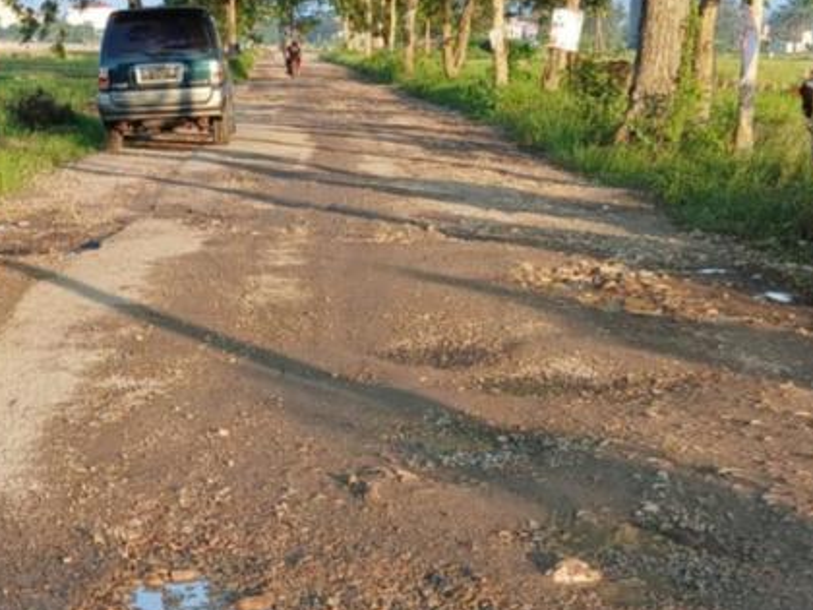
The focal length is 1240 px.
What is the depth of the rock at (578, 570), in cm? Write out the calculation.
Endpoints: (548, 573), (602, 578)
True size ≈ 17.3 cm
Size in the image = √((602 - 548)² + (578 - 573)²) = 54 px
Distance from the camera = focal length · true size / size in the image = 1240 · 17.3 / 54 = 397.3 cm
